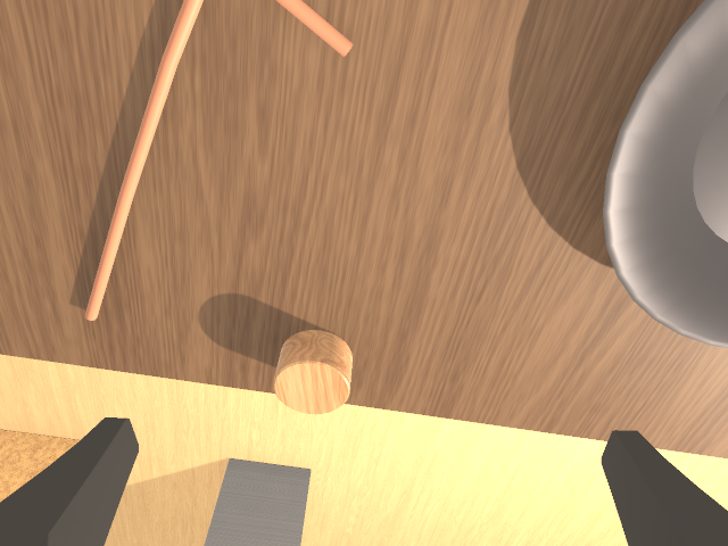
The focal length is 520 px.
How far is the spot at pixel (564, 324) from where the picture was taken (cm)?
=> 24.2
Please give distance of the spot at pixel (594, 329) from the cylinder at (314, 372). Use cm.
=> 13.2
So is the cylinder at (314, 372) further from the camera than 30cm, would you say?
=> No.
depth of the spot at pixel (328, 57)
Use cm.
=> 17.9
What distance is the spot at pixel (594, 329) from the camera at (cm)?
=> 24.3
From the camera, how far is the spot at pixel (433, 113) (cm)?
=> 18.8
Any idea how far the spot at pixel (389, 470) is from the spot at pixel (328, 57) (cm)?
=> 176.3
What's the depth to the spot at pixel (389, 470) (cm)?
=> 177.2
